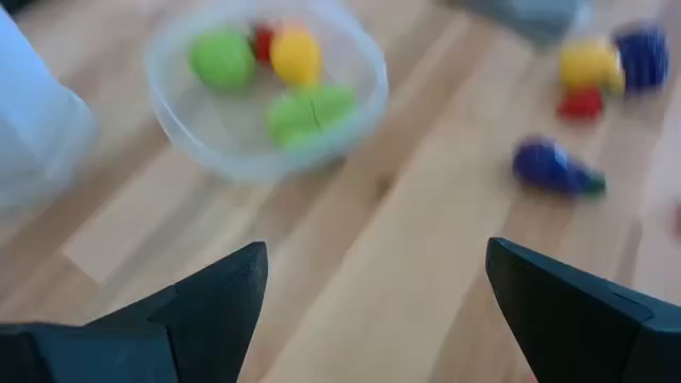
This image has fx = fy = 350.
Depth estimate for the point at (542, 262), please. In millimeters, please. A rough figure will do. approx. 86 mm
What's the z-distance of the point at (635, 252) from the camera? In millimeters, please. A rough figure will do. approx. 270 mm
depth from camera for the point at (172, 189)
In millimeters, please. A rough figure will do. approx. 274 mm
what is distance of the point at (444, 143) to the camera
In millimeters, please. A rough figure will do. approx. 304 mm
What's the spatial distance between the point at (343, 166) and the point at (542, 262)? In millimeters, please. A rough figure will do. approx. 214 mm
Give the depth of the point at (343, 166) relative to the camera. In millimeters, please. A rough figure will do. approx. 289 mm
distance from camera to the point at (331, 201)? In millimeters, please. A rough figure will do. approx. 276 mm
How far off is the point at (23, 203) from whoever took this picture? In millimeters, please. A rough figure will do. approx. 257 mm
